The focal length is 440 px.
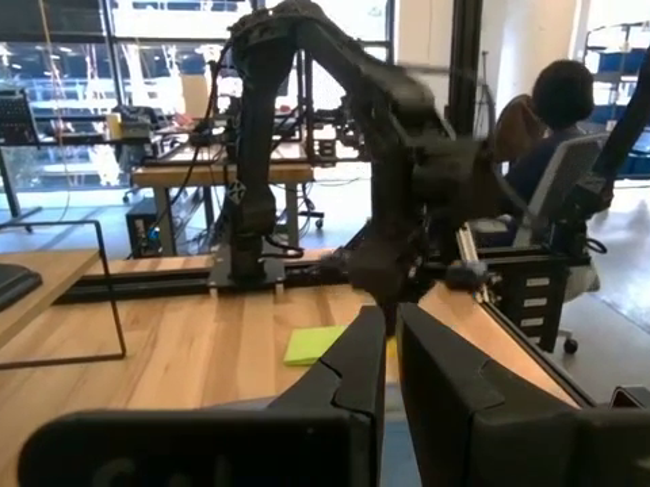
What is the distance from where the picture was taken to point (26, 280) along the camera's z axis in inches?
16.38

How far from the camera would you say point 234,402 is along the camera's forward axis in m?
0.479

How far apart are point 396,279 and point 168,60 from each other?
3808 mm

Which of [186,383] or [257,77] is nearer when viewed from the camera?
[186,383]

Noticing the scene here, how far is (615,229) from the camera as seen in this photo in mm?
3727

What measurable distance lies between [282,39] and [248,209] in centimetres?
25.8

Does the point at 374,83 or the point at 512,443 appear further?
the point at 374,83

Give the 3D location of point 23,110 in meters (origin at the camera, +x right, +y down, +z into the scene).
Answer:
(-2.411, -1.069, 3.622)

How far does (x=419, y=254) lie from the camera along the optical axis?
42.4 cm

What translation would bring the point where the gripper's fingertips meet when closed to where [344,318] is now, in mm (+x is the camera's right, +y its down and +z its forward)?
(15, 92, 547)

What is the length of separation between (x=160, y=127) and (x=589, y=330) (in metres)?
3.411

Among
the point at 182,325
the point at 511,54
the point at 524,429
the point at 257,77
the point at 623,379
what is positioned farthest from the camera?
the point at 511,54

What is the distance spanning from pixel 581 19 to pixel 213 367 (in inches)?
167.79

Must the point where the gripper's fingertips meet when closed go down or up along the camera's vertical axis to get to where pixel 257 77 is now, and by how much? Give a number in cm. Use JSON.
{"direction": "up", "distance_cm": 23.7}

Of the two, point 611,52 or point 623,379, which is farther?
point 611,52

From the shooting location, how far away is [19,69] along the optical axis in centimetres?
360.4

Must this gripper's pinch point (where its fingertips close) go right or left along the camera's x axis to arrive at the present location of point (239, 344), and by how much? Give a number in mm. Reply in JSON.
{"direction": "left", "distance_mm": 130}

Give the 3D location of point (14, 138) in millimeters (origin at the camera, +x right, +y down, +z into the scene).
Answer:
(-2522, -853, 3674)

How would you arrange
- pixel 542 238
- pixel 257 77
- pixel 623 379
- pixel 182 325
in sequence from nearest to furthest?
pixel 257 77 → pixel 182 325 → pixel 542 238 → pixel 623 379

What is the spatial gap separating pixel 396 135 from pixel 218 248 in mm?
530

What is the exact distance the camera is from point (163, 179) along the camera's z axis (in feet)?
6.113

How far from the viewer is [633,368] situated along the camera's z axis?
1875mm

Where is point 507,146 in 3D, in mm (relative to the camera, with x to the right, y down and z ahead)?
(913, -484, 2149)

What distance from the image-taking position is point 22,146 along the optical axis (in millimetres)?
3719

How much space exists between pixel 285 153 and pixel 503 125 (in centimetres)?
110.6

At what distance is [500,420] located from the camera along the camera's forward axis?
51mm

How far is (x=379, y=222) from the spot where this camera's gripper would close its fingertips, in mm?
340
